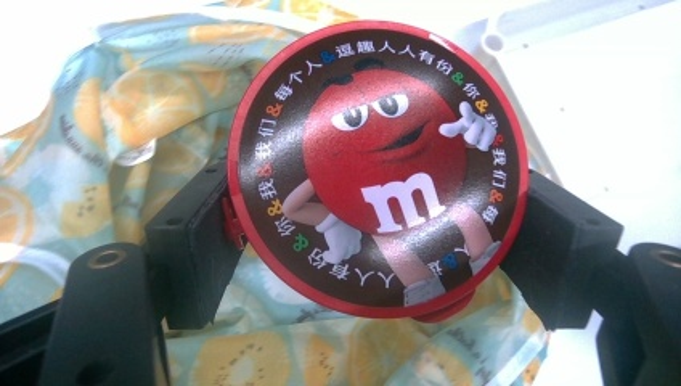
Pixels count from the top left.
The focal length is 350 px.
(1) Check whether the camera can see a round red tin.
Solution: Yes.
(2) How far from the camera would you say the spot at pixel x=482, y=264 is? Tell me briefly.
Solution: The spot at pixel x=482, y=264 sits about 6.7 centimetres away.
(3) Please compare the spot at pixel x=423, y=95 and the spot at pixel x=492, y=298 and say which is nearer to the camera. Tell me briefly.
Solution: The nearer one is the spot at pixel x=423, y=95.
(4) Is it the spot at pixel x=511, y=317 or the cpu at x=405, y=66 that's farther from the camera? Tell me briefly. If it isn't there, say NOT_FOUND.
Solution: NOT_FOUND
